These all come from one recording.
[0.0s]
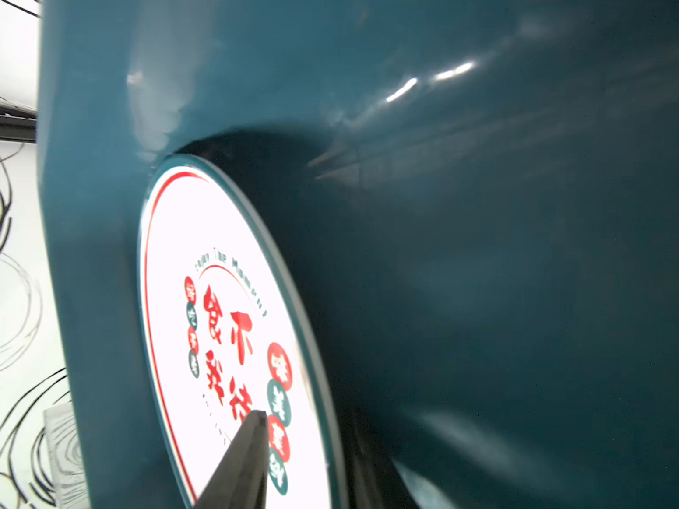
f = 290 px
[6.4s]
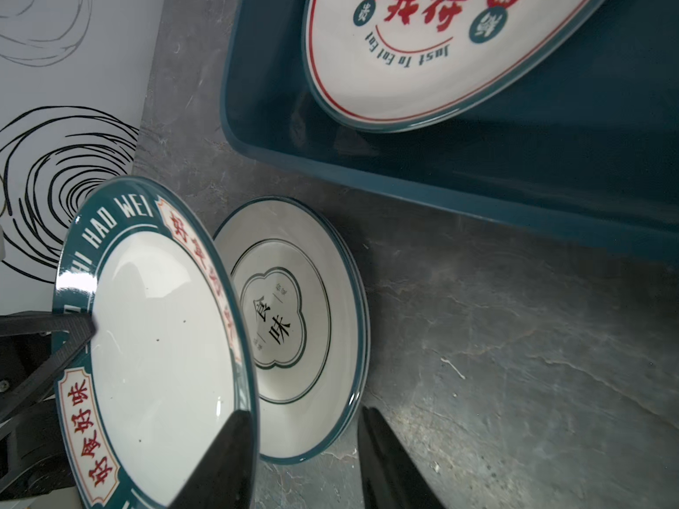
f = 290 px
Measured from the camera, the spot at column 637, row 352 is 15 cm away.
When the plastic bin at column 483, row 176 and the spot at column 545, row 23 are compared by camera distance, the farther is the plastic bin at column 483, row 176.
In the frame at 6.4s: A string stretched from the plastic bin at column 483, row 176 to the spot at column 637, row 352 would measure 10 cm.
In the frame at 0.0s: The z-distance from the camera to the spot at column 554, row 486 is 7 cm.
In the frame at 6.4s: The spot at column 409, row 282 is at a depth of 20 cm.
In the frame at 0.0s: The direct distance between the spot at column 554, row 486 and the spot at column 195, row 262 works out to 16 cm.
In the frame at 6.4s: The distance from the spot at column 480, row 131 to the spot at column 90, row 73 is 62 cm.
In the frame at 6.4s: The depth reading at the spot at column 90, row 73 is 45 cm.
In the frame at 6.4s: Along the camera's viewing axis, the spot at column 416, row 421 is 20 cm out.
